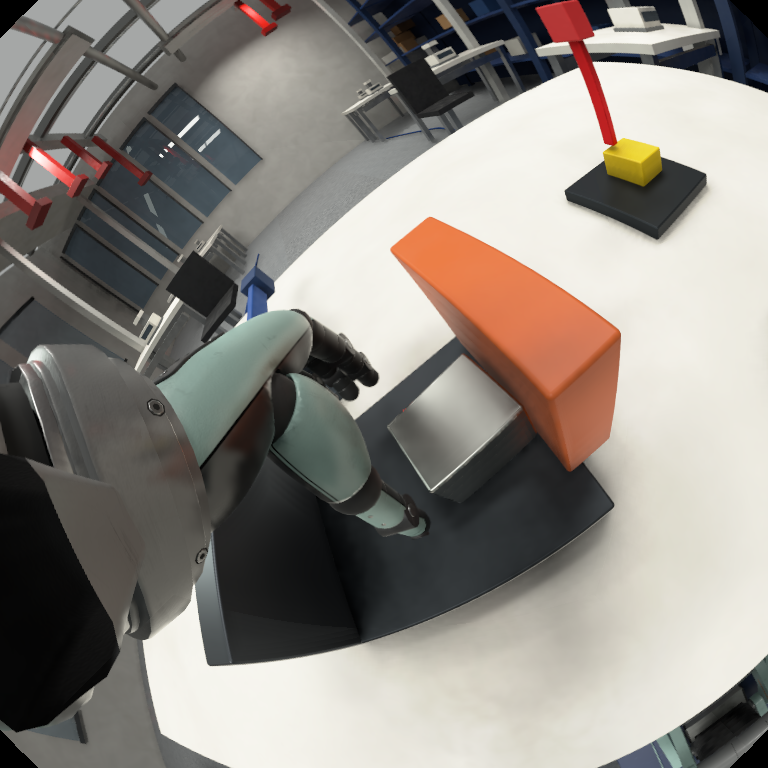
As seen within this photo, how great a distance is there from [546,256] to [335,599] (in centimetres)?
33.0

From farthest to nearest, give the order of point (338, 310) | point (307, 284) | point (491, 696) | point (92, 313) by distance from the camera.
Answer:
point (92, 313), point (307, 284), point (338, 310), point (491, 696)

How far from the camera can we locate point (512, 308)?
9.2 centimetres

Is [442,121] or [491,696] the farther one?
[442,121]

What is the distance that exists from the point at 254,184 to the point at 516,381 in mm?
6625

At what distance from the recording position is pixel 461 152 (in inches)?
18.12

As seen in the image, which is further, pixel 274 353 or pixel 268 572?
pixel 268 572

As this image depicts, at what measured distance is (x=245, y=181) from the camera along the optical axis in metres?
4.715

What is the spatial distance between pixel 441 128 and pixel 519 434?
4129 millimetres

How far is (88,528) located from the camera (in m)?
0.012

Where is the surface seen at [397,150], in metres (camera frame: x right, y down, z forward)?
(0.175, -3.024, 3.244)

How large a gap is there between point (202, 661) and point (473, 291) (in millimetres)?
531

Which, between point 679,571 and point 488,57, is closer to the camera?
point 679,571

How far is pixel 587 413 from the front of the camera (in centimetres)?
9.1

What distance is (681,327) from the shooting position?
14.8cm

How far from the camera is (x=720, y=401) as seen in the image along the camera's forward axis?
114 millimetres

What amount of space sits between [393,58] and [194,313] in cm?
560.7

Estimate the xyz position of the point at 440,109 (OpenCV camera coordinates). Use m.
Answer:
(0.440, -2.138, 1.732)

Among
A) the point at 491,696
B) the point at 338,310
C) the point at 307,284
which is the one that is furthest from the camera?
the point at 307,284

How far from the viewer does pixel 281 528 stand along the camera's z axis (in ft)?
0.587

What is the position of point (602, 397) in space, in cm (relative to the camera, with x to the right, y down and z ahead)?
(7.5, 0.5, 8.8)

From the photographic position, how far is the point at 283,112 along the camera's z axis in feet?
13.240

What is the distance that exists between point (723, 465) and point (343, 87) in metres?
7.009
